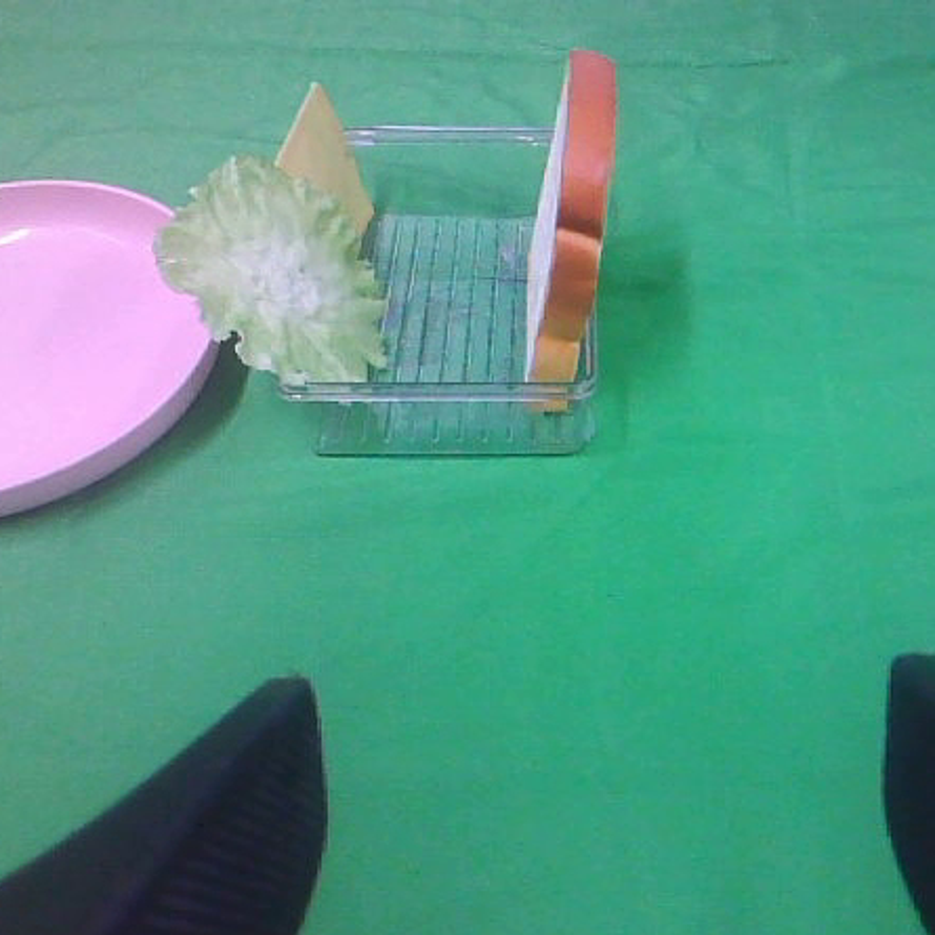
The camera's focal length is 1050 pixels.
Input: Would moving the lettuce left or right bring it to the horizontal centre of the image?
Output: right
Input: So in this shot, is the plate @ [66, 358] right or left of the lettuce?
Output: left
